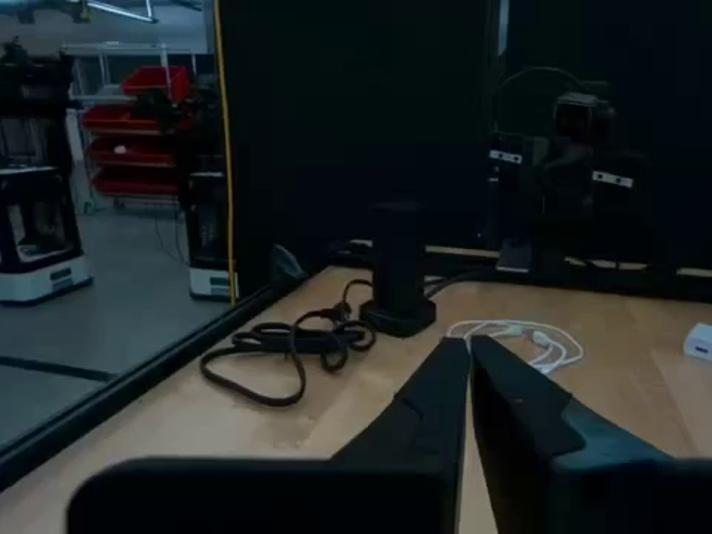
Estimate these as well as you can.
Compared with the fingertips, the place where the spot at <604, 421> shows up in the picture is lower.
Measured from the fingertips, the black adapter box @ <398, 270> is 44.8 centimetres away.
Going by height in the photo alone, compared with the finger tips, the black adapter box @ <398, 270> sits higher.
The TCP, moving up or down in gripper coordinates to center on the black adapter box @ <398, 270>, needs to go 13.3 centimetres down.
